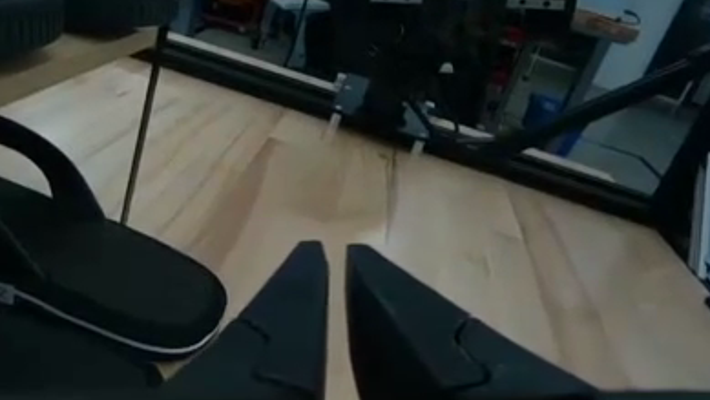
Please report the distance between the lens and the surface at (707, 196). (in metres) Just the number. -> 0.729
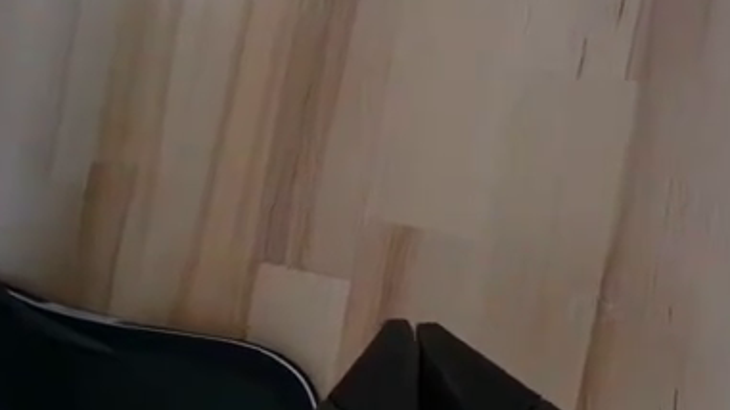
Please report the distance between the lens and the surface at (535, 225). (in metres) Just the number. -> 0.235
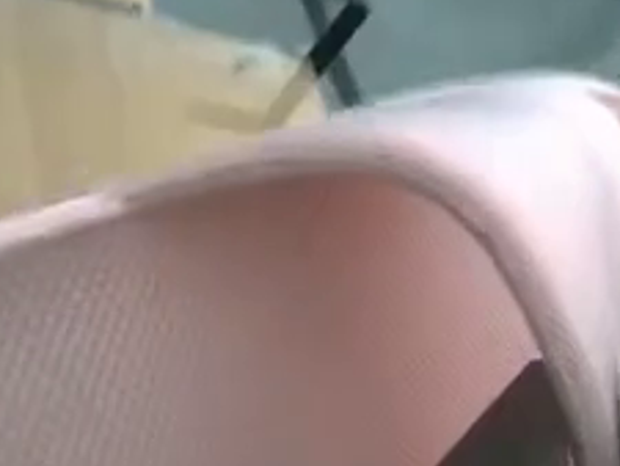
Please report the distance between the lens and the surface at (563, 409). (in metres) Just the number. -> 0.087
